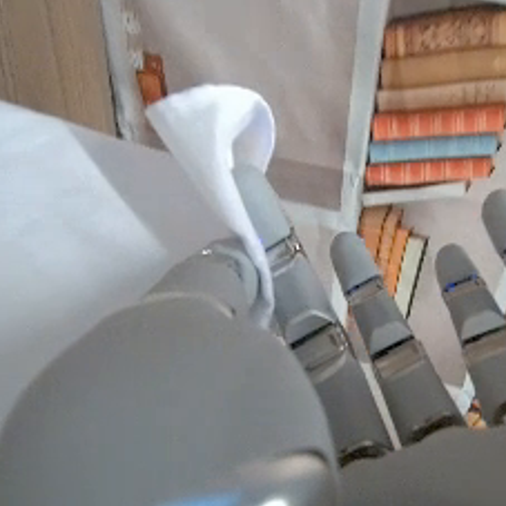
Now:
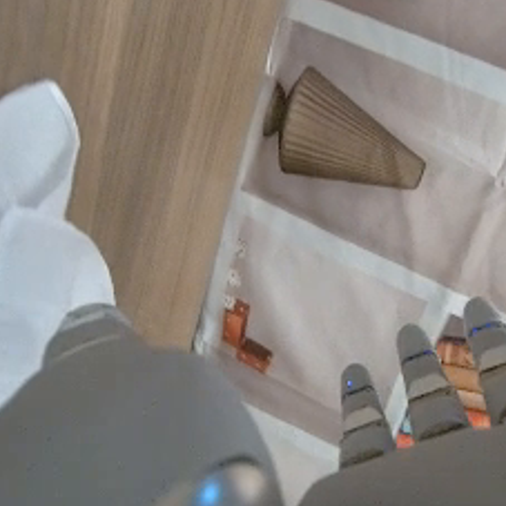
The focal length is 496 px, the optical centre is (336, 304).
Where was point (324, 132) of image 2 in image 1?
out of view
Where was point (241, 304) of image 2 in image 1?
[151, 57]
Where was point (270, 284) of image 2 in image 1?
[173, 15]
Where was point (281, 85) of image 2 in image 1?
out of view
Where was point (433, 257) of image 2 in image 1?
out of view
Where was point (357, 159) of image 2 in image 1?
out of view
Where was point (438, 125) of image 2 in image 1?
out of view
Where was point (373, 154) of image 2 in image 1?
out of view
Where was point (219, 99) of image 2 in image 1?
out of view
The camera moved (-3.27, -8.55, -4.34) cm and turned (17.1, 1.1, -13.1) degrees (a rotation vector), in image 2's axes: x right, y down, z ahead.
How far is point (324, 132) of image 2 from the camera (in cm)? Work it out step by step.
Match in image 1: out of view, so can't triangulate
Depth by eye ≈ 39.0 cm
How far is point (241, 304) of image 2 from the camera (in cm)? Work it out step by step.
Match in image 1: (151, 57)
Lens distortion: small, but non-square pixels can throw off triangulation
Depth by eye ≈ 46.8 cm
